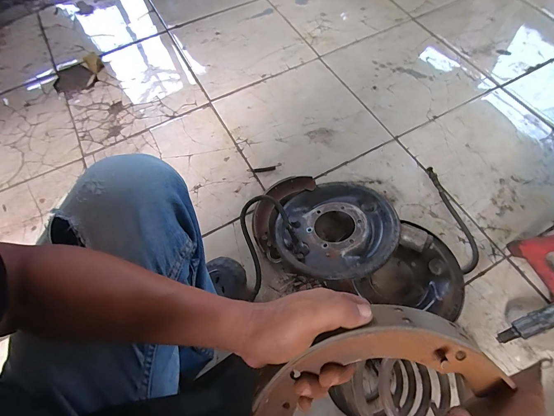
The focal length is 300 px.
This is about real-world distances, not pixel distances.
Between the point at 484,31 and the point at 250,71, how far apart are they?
31.69 inches

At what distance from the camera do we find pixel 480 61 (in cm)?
97.4

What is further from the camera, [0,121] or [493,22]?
[493,22]

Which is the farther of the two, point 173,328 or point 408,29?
point 408,29

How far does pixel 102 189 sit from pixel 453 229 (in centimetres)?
75.2

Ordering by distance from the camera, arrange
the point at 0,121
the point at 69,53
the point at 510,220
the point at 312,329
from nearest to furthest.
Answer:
the point at 312,329 < the point at 510,220 < the point at 0,121 < the point at 69,53

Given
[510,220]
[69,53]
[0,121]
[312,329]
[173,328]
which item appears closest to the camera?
[312,329]

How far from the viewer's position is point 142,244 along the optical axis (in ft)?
1.044

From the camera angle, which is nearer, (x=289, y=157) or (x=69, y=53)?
(x=289, y=157)

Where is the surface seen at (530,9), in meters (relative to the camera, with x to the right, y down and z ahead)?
(0.888, -0.694, 1.065)

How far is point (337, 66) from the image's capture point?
1.021 metres

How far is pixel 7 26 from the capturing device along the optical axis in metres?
1.017

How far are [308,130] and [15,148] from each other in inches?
33.38

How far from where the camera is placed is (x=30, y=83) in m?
0.998

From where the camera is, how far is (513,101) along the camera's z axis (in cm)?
90.4

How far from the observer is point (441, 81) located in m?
0.950

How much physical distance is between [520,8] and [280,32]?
0.850 m

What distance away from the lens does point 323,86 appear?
0.969 metres

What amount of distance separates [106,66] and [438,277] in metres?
1.169

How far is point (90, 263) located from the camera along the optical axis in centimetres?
27.2

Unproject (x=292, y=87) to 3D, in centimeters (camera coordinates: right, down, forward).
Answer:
(5.0, -38.7, 97.8)

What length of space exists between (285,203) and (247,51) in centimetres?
59.7

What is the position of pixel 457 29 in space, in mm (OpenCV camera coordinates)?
(622, -615, 1048)
